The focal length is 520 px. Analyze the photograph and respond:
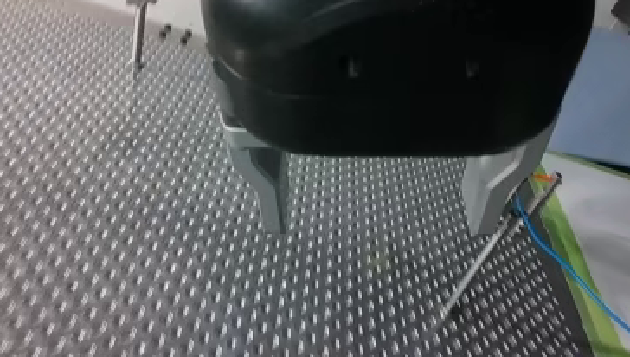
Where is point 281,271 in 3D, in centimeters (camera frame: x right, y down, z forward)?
(-3.0, 8.1, 46.0)

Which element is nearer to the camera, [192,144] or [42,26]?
[192,144]

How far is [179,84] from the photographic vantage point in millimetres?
679

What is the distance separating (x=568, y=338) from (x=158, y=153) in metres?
0.448

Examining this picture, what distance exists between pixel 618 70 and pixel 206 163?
97.7 centimetres

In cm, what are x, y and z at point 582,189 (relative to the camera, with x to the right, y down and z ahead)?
(41.1, 1.7, 79.3)

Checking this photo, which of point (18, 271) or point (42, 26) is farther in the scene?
point (42, 26)

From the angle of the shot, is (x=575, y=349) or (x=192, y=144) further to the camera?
(x=192, y=144)

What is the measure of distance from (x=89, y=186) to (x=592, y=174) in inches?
30.03

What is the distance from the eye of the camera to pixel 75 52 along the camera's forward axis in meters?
0.663

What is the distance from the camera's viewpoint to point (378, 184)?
62.3 centimetres

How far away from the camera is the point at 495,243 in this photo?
0.431 m

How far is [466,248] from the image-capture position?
57.2 centimetres

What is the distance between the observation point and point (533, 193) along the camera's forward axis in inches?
28.64

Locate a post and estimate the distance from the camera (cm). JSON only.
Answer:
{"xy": [473, 271], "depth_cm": 45.1}

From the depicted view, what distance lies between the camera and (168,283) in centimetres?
41.5

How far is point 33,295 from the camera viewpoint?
0.373 metres

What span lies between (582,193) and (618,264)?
16.0 cm
